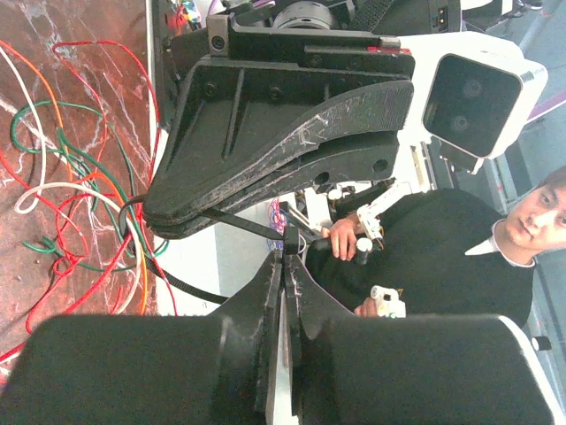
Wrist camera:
Operator: What's the distance between pixel (x=9, y=330) and pixel (x=488, y=217)? [mm]
Robot: 907
Operator: Which of the two, pixel (x=492, y=73) or pixel (x=488, y=217), is further from the camera?
Robot: pixel (x=488, y=217)
Operator: Ranking pixel (x=9, y=330) and pixel (x=260, y=258) by distance from the camera, which comes out farther?
Robot: pixel (x=260, y=258)
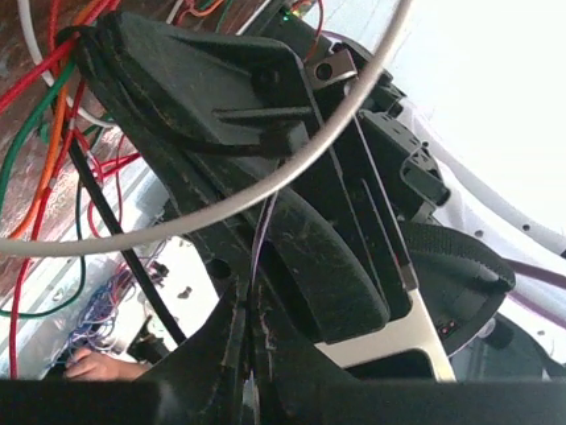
Operator: What's the distance between pixel (x=292, y=284) and pixel (x=222, y=98)? [mm]
Robot: 64
Operator: Which of the two, pixel (x=475, y=115) or pixel (x=98, y=386), is further from the camera?
Robot: pixel (x=475, y=115)
Operator: Ranking pixel (x=335, y=279) and pixel (x=124, y=318) by distance from the camera, which comes out farther?
Robot: pixel (x=124, y=318)
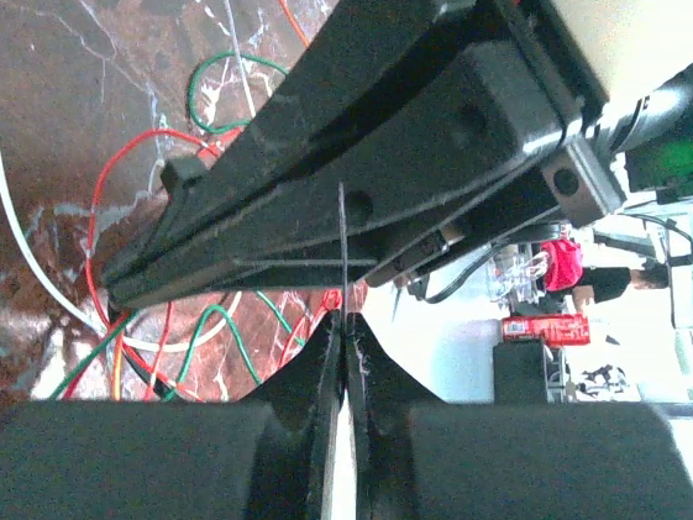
Operator: What's the distance between pixel (x=21, y=274) and pixel (x=231, y=88)? [mm]
Robot: 135
Operator: Which of the two, pixel (x=510, y=408) or pixel (x=231, y=88), is further from the camera?
Robot: pixel (x=231, y=88)
Operator: Ranking pixel (x=659, y=8) and pixel (x=676, y=94) by distance from the camera, which comes out farther?
Robot: pixel (x=676, y=94)
